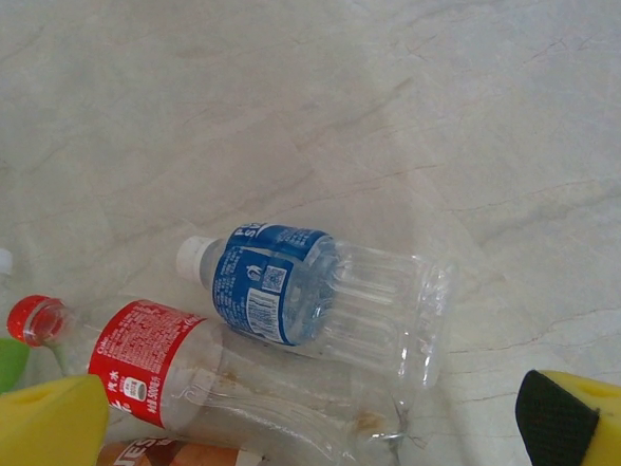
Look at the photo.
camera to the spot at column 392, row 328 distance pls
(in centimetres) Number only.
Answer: 18.1
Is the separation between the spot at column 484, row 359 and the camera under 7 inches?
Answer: no
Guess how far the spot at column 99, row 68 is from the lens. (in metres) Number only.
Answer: 0.362
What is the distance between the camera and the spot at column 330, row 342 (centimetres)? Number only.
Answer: 19.6
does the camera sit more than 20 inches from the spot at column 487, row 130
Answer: no
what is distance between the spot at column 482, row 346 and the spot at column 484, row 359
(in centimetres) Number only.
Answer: 0.8
